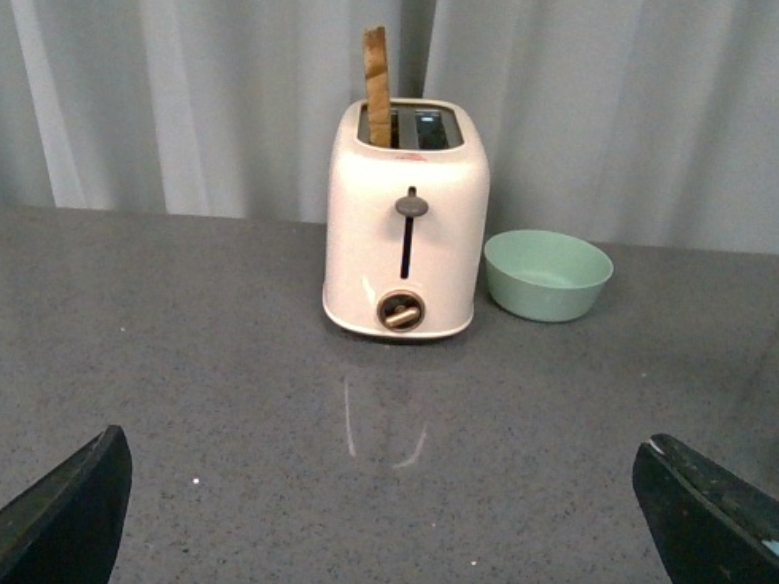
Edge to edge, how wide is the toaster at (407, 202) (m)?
0.125 metres.
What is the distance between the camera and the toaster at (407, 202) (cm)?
46.2 centimetres.
